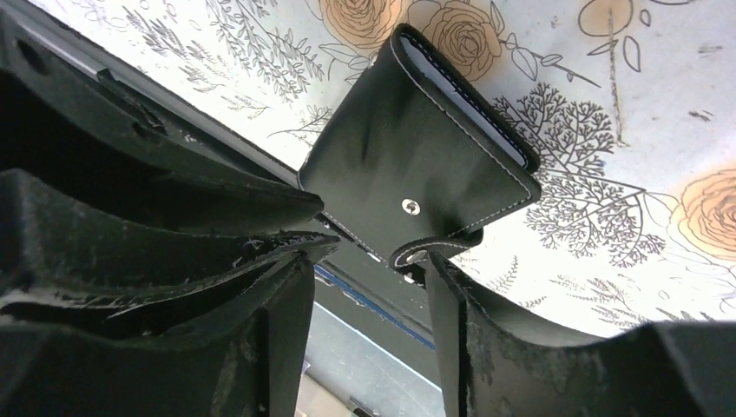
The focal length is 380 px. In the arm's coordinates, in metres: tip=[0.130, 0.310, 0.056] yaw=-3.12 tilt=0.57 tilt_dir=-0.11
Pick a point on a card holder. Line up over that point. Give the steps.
Card holder: pixel (420, 165)
Going straight down, the gripper lands at: (410, 207)
Gap right in the picture ~ 0.003 m
Gap up in the picture ~ 0.025 m
Picture right, in the arm's axes = (cos(yaw), sin(yaw)) = (cos(-3.12), sin(-3.12)) = (-1.000, -0.022)
Picture up, in the arm's axes = (-sin(yaw), cos(yaw)) = (0.022, -1.000)
Move = gap right * picture right + gap up * picture up = 0.003 * (-1.000, -0.022) + 0.025 * (0.022, -1.000) = (-0.002, -0.025) m
Target = tip + move = (0.130, 0.310) + (-0.002, -0.025) = (0.128, 0.285) m
Length of the move = sqrt((-0.002)**2 + (-0.025)**2) = 0.025 m
Lined up before moving (within 0.02 m)? 0.025 >= 0.02, so no
